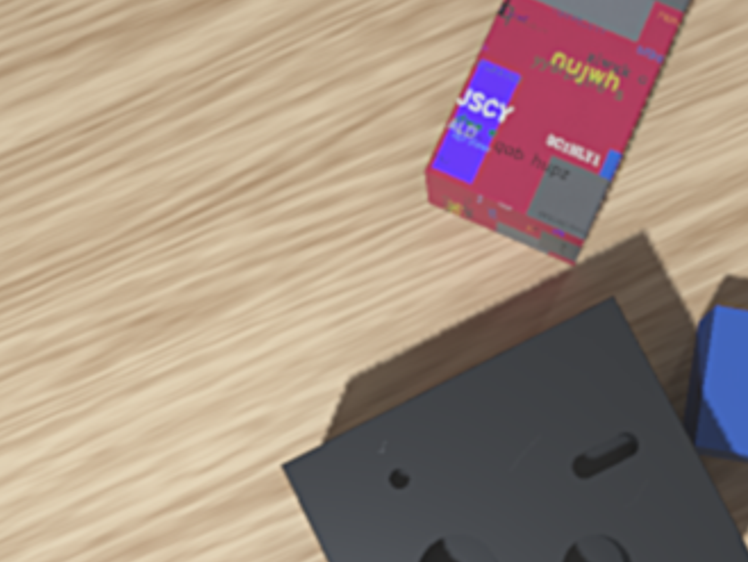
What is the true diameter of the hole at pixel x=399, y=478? About 0.5 cm
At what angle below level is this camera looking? About 78 degrees
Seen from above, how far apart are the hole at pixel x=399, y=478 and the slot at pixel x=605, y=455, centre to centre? About 5.5 cm
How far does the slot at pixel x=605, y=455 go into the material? About 1.2 cm
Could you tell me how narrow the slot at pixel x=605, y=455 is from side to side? About 0.7 cm
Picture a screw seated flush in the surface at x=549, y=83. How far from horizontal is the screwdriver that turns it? About 90 degrees
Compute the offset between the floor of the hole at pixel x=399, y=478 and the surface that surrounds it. About 0.8 cm
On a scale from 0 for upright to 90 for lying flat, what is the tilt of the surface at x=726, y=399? About 90 degrees
